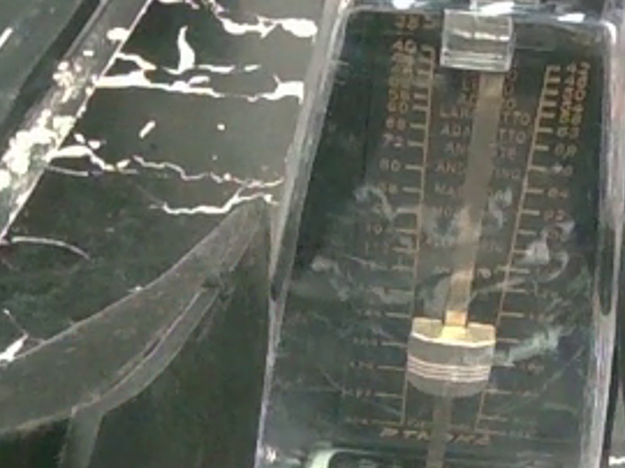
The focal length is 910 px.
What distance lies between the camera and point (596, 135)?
111mm

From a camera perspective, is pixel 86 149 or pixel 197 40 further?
pixel 197 40

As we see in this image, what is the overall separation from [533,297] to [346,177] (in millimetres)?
31

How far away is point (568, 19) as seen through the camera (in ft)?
0.343

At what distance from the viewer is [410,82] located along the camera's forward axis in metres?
0.110

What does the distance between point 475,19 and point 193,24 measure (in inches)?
10.94

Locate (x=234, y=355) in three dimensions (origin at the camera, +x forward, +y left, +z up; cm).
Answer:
(11.3, 0.9, -1.4)

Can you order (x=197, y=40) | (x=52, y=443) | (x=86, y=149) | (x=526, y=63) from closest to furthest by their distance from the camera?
(x=52, y=443), (x=526, y=63), (x=86, y=149), (x=197, y=40)

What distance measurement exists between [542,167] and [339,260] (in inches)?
1.20

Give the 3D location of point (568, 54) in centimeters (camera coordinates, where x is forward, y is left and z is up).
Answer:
(10.6, -3.1, 2.2)

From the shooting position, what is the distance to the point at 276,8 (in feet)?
1.221

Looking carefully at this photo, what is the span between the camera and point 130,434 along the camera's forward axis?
0.266 ft

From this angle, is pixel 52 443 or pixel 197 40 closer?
pixel 52 443

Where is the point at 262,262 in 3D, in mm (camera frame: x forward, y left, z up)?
(128, 6, -4)

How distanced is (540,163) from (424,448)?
47 millimetres

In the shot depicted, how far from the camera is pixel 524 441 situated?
0.132m

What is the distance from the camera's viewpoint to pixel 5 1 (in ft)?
1.258

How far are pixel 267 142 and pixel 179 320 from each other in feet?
0.786

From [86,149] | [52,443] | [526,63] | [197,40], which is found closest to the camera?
[52,443]

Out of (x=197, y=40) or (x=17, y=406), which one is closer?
(x=17, y=406)

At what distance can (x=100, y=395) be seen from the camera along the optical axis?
82mm

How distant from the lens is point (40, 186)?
0.333 metres

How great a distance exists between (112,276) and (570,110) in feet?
0.744
